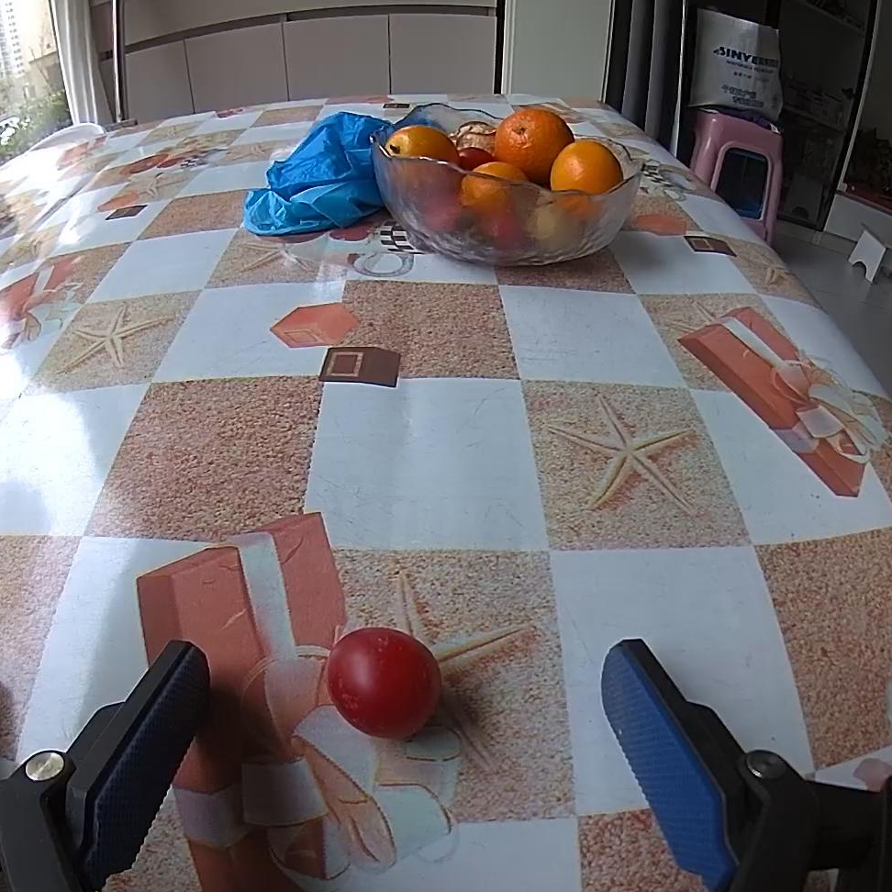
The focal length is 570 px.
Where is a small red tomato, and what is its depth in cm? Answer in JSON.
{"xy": [384, 683], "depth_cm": 10.0}
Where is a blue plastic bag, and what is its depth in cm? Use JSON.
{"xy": [323, 185], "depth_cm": 24.8}
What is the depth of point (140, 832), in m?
0.07
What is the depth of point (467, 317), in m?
0.20
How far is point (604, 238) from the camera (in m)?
0.21
